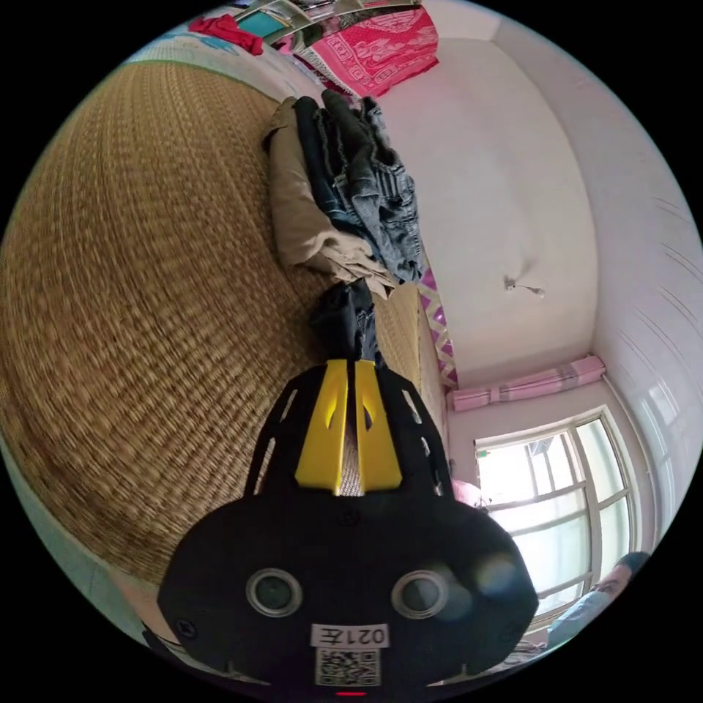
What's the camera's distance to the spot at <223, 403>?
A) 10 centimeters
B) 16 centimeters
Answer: B
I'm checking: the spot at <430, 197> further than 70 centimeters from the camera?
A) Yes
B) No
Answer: A
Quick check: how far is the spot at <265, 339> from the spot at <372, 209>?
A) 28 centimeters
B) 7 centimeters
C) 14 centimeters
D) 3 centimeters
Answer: A
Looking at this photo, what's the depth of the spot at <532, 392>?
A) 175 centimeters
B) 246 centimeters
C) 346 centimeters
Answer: B
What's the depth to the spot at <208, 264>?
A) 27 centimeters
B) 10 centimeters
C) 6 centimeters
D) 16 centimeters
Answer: D
